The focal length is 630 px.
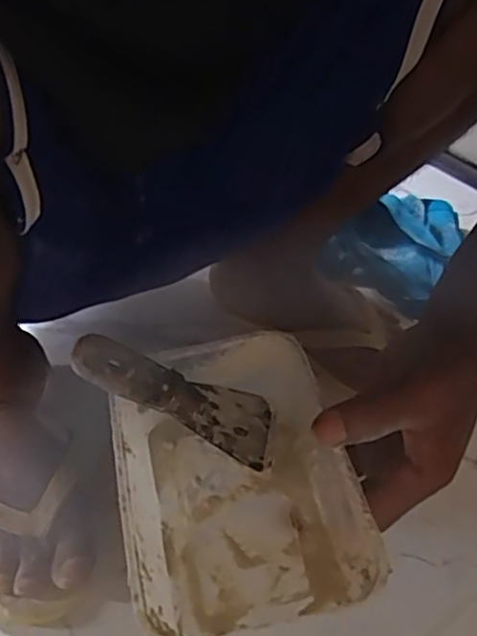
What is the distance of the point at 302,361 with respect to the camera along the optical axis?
1.225 ft

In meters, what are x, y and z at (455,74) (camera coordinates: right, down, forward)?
(0.137, -0.154, 0.399)

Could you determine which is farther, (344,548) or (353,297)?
(353,297)

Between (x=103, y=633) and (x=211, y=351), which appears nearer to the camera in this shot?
(x=211, y=351)

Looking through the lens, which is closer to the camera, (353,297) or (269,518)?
(269,518)

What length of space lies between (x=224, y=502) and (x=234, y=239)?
0.746 ft

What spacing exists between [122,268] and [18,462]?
0.17m

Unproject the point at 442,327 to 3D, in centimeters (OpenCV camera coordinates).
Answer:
(12.0, 0.6, 37.5)

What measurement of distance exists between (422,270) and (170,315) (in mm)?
274

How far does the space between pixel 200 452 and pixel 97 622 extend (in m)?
0.16

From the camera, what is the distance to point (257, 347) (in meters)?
0.39

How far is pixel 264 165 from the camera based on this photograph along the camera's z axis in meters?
0.45

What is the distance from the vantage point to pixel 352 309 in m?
0.60

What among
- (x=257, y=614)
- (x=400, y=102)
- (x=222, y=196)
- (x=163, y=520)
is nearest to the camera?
(x=257, y=614)

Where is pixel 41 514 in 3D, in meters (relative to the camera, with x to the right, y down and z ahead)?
(-0.142, 0.141, 0.458)

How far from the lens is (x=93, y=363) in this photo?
34.9 cm

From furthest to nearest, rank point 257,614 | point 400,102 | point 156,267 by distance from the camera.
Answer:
point 156,267 → point 400,102 → point 257,614

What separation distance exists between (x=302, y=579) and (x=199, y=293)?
376 mm

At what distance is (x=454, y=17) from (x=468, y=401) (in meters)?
0.22

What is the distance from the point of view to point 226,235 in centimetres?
51.0

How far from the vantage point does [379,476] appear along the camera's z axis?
36.2 cm

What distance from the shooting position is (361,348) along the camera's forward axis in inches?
22.38

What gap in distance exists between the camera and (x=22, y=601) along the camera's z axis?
440 mm
